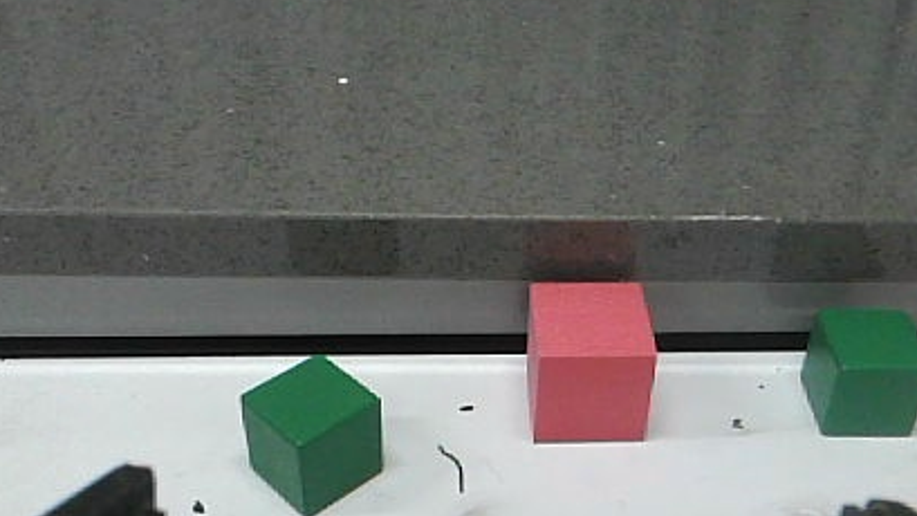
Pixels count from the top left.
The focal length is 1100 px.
Euclidean distance the green cube near column 310, row 420 to the pink cube near column 590, row 330 = 14.5 centimetres
gripper opening for the green cube near column 310, row 420 = 7.2 centimetres
width of the pink cube near column 590, row 330 = 6.3 centimetres
